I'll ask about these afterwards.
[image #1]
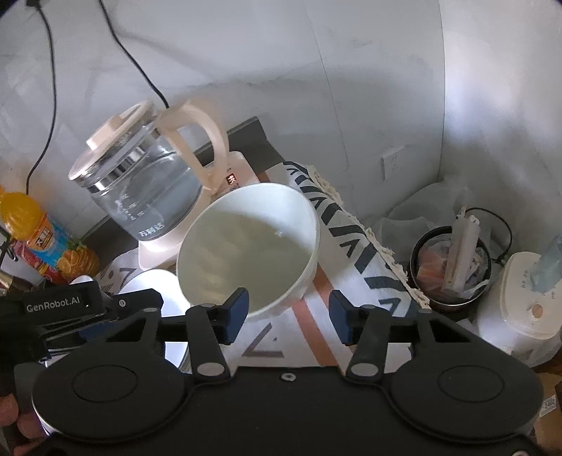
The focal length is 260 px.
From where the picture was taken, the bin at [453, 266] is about 53.9cm away.
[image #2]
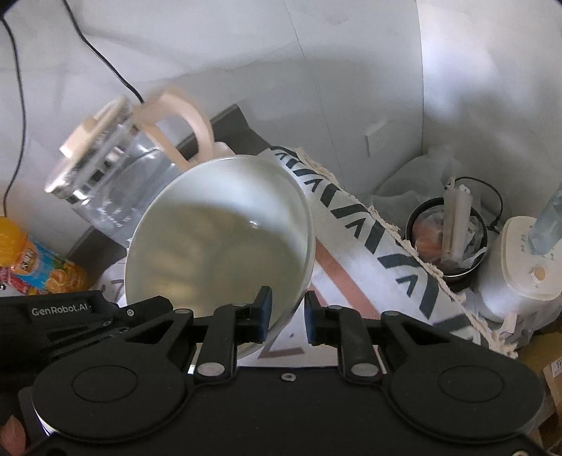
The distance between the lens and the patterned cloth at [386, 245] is 24.4cm.
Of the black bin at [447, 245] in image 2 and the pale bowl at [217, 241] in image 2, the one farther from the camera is the black bin.
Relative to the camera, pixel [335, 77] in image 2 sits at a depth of 48.2cm.
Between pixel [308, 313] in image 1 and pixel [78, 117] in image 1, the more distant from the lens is pixel [78, 117] in image 1.
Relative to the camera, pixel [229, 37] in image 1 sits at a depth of 33.1cm.
